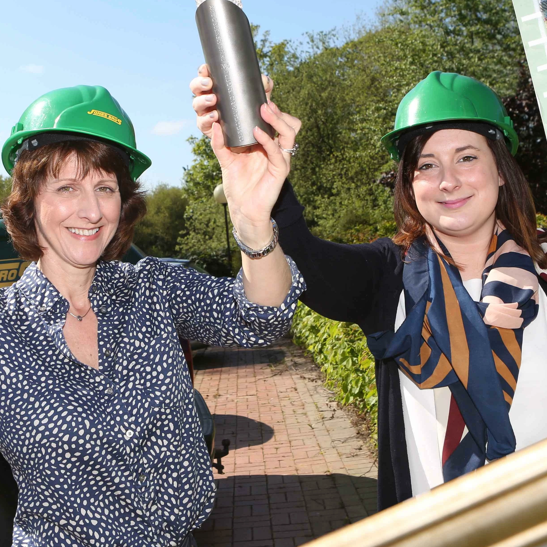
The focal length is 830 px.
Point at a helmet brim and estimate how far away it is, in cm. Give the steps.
Location: (23, 136)
Edge pixels: (5, 143), (152, 161)
Apparent size = √((152 − 5)² + (161 − 143)²) = 148 px
True size ≈ 23.9 cm
Distance from the camera = focal length × true size ÷ apparent size = 830 × 23.9 ÷ 148 = 134.0 cm
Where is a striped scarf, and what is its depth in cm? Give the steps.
Location: (485, 340)
Edge pixels: (444, 479), (544, 232)
Apparent size = √((544 − 444)² + (479 − 232)²) = 266 px
True size ≈ 40.4 cm
Distance from the camera = focal length × true size ÷ apparent size = 830 × 40.4 ÷ 266 = 126.1 cm
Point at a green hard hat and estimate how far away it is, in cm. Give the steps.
Location: (78, 121)
Edge pixels: (16, 123), (134, 126)
Apparent size = √((134 − 16)² + (126 − 123)²) = 118 px
True size ≈ 18.0 cm
Distance from the camera = focal length × true size ÷ apparent size = 830 × 18.0 ÷ 118 = 126.6 cm
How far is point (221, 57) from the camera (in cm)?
80.4
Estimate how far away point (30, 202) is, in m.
1.309
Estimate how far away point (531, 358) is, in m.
1.244
